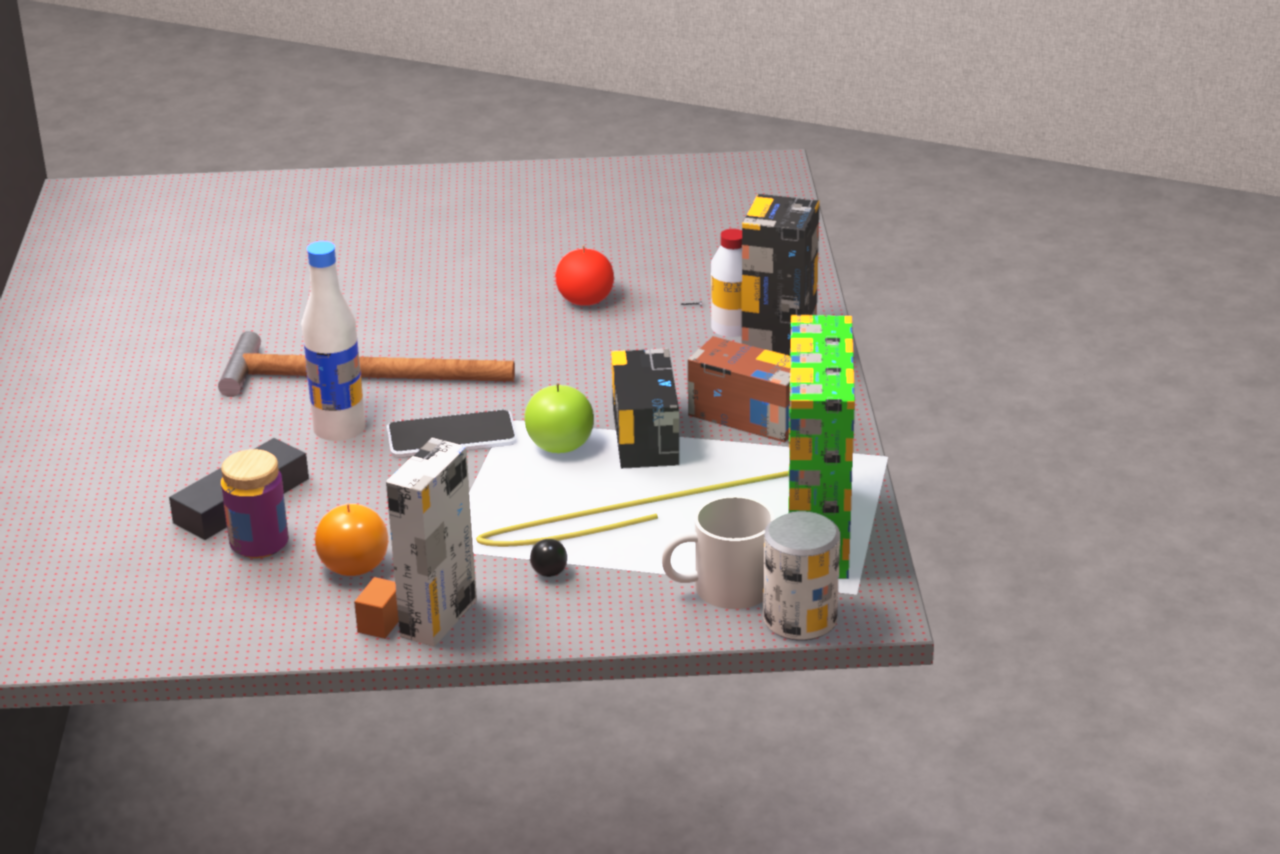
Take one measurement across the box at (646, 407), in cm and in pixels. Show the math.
True span: about 7.1 cm
Edges: (613, 410), (678, 406)
Apparent span = sqrt((678 - 613)^2 + (410 - 406)^2) = 65 px
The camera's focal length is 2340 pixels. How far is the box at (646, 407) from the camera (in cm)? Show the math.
Depth = focal length * true span / apparent span = 2340 * 7.1 / 65 = 255.6 cm
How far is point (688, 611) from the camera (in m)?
2.363
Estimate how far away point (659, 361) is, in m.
2.634
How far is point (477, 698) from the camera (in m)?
3.250
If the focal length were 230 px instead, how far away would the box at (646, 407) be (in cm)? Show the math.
Depth = focal length * true span / apparent span = 230 * 7.1 / 65 = 25.1 cm
